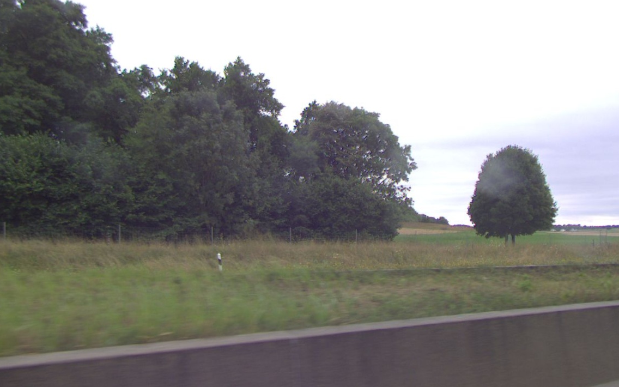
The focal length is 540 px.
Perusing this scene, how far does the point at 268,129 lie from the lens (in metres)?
49.6

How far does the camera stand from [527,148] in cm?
5117

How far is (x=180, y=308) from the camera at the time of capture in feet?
10.6

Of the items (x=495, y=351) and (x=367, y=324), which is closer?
(x=367, y=324)

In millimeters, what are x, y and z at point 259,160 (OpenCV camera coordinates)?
(-4196, -2625, 44673)

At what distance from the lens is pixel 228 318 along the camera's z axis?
3035mm

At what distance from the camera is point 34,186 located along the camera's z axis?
102ft

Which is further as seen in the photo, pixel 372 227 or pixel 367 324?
pixel 372 227

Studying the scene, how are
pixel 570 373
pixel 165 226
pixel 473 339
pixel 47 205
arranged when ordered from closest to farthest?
1. pixel 473 339
2. pixel 570 373
3. pixel 47 205
4. pixel 165 226

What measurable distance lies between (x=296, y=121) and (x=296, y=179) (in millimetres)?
14900

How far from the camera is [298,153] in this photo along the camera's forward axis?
48748 millimetres

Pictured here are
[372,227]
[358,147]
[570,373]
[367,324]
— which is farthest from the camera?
[358,147]

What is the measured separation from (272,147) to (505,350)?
1854 inches

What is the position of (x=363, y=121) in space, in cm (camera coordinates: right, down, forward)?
(522, -675, 5376)

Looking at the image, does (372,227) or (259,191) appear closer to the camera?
(259,191)

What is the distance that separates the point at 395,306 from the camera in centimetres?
391

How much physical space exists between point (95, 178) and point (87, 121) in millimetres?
7412

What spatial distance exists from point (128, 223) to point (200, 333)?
33533 mm

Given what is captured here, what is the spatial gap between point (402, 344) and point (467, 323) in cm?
63

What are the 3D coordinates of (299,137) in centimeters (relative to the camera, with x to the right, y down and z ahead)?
(-97, -508, 5162)

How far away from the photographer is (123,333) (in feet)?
8.68

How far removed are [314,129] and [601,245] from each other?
2773 cm

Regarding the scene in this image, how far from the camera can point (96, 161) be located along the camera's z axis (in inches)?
1334
